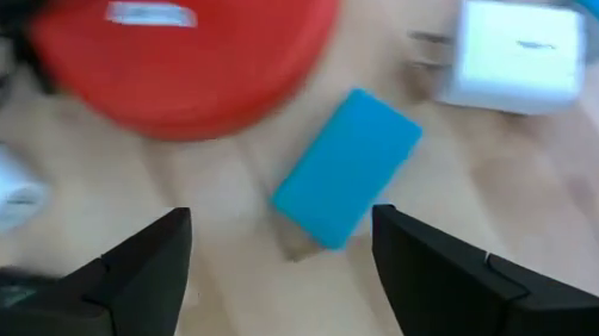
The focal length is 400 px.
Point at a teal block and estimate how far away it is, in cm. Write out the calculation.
Position in the image: (350, 182)
Endpoints: (303, 227), (390, 107)
Size in pixels = √((390 − 303)² + (227 − 107)²) = 148 px
True size ≈ 6.4 cm
Depth = focal length × true size ÷ size in pixels = 400 × 6.4 ÷ 148 = 17.3 cm
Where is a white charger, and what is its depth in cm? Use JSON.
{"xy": [512, 50], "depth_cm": 15.8}
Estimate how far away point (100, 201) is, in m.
0.194
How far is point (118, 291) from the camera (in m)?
0.064
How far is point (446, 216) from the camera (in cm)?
18.0
